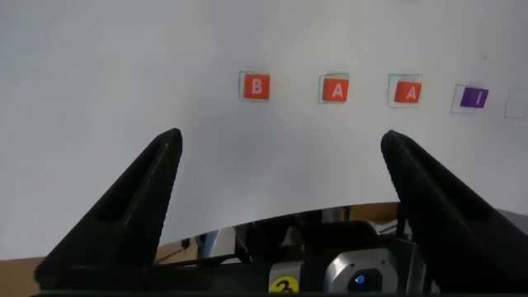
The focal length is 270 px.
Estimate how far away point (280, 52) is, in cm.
33.9
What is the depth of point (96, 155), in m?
0.33
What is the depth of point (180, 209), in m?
0.37
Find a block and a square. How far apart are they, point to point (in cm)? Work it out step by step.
Block: pixel (257, 81), depth: about 32.8 cm
Square: pixel (334, 85), depth: about 35.2 cm
Offset in the image plane: about 10.1 cm
Depth offset = 35.2 - 32.8 = 2.4 cm
Distance = sqrt(offset in the image plane^2 + depth offset^2) = sqrt(10.1^2 + 2.4^2) = 10.4 cm
